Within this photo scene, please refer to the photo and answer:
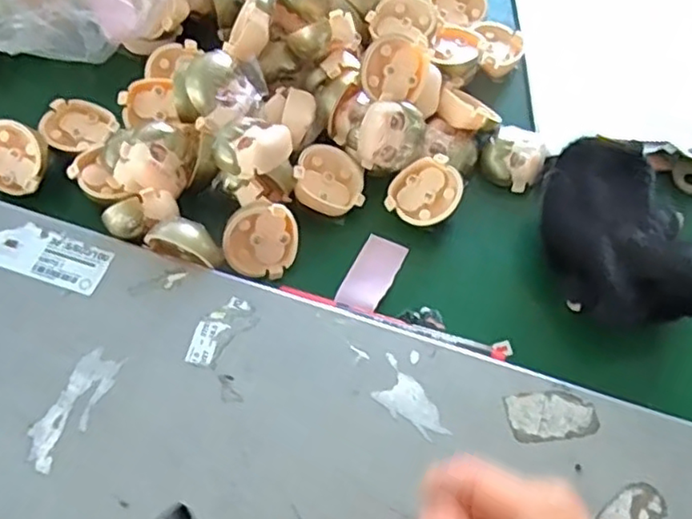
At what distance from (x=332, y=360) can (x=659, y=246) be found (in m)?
0.203

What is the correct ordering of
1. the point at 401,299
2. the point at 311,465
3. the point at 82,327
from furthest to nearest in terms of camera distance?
the point at 401,299 > the point at 82,327 > the point at 311,465

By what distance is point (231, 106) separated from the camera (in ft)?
1.369

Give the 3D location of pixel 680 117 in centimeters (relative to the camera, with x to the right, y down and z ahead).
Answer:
(25.8, -11.0, 49.6)

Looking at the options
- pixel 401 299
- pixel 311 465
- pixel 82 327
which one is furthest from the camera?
pixel 401 299

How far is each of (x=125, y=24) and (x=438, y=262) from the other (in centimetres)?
28.9

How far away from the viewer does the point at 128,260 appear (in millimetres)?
390

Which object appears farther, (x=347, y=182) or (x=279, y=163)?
(x=347, y=182)

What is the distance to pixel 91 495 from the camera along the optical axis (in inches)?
12.77

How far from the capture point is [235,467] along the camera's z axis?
0.336 m

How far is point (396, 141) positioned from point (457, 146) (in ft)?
0.168

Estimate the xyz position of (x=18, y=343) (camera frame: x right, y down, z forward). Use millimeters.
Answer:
(-186, 47, 362)

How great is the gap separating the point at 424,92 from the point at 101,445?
0.305 meters

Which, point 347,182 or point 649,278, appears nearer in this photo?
point 649,278

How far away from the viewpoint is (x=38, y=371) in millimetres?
354

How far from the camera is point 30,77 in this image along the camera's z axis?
0.517 m

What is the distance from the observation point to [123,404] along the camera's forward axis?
1.135 ft

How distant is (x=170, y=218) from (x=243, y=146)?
2.52 inches

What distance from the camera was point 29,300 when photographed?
376mm

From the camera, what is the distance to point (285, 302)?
37.9 centimetres

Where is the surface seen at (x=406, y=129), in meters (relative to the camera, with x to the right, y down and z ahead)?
(0.041, -0.088, 0.433)

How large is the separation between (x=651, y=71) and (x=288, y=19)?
11.74 inches
